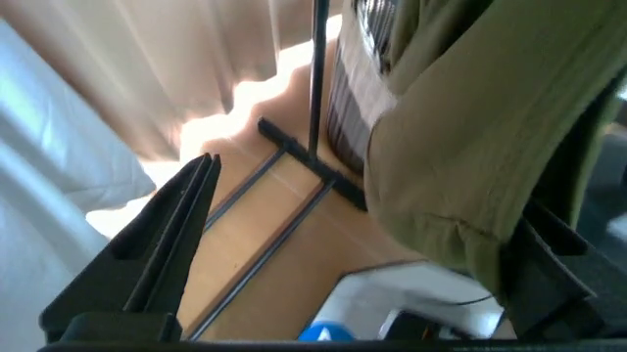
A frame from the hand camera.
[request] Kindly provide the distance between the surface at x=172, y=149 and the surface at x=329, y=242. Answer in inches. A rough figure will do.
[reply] 17 in
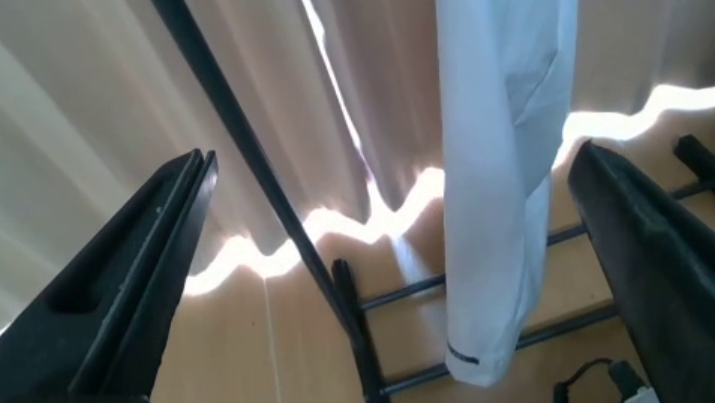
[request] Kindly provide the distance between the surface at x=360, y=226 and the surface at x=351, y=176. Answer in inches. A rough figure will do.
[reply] 6 in
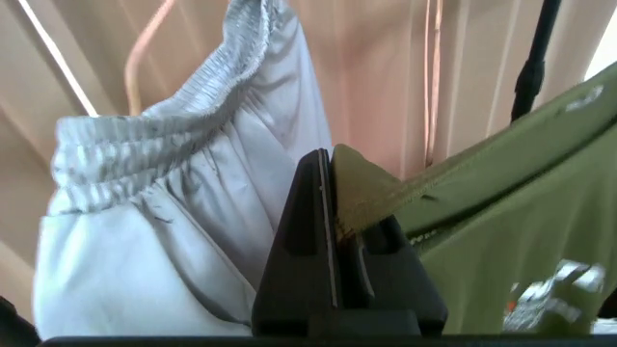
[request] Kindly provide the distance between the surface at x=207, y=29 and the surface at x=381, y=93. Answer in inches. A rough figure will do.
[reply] 14 in
